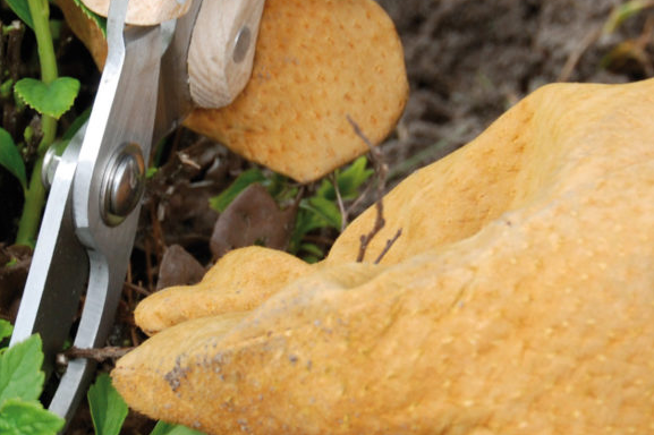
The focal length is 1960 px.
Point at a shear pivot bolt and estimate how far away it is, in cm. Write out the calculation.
Location: (122, 184)
Endpoints: (113, 224), (134, 143)
Size in pixels = sqrt((134 - 113)^2 + (224 - 143)^2) = 84 px
True size: about 1.8 cm
Distance = focal length * true size / size in pixels = 1960 * 1.8 / 84 = 42.0 cm
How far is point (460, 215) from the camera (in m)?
0.395
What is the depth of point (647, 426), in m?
0.350
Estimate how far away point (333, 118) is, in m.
0.447
